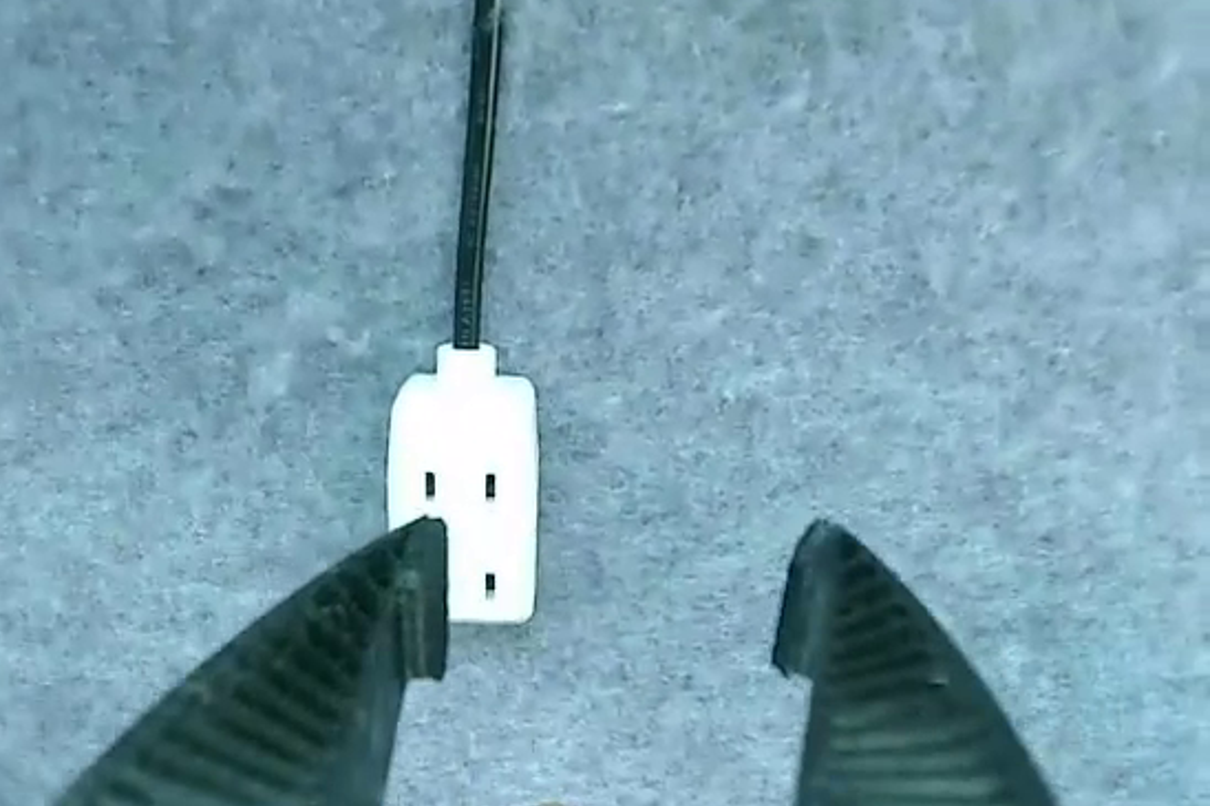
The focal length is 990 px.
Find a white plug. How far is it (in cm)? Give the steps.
Location: (462, 458)
Opposite edges: (462, 350), (462, 621)
Apparent span = 621 - 350 = 271 px
True span ≈ 5.7 cm
Depth = focal length · true span / apparent span = 990 · 5.7 / 271 = 20.8 cm
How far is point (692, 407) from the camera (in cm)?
20.7
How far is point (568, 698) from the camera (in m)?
0.24
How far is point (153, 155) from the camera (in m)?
0.20
